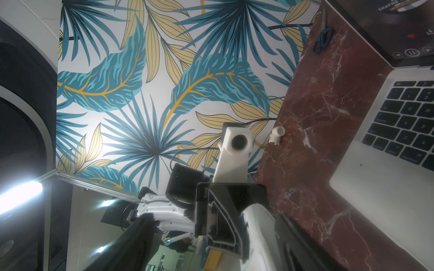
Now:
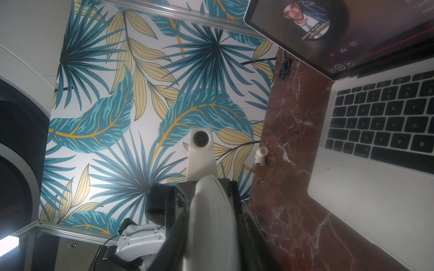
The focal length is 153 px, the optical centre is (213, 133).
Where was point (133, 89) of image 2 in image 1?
[145, 46]
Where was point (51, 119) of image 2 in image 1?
[59, 72]
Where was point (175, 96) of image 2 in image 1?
[190, 60]
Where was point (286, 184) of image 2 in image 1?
[303, 169]
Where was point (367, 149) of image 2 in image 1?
[421, 155]
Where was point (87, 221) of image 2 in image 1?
[101, 175]
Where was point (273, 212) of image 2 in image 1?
[282, 191]
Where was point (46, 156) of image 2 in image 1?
[57, 111]
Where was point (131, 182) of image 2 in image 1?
[142, 145]
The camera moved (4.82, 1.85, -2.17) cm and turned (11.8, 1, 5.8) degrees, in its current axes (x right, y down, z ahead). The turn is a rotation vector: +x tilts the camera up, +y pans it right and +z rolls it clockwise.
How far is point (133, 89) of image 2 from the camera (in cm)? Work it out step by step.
Same point in image 1: (145, 46)
Lens distortion: small, but non-square pixels can throw off triangulation
Depth ≈ 68.4 cm
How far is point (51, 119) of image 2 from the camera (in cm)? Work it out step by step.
Same point in image 1: (59, 72)
Lens distortion: small
Corrected for the turn = (59, 72) rotated by (-11.8, -1, -5.8) degrees = (57, 121)
Parallax in x = 57 - 51 = 6 px, too small to triangulate
Depth ≈ 67.4 cm
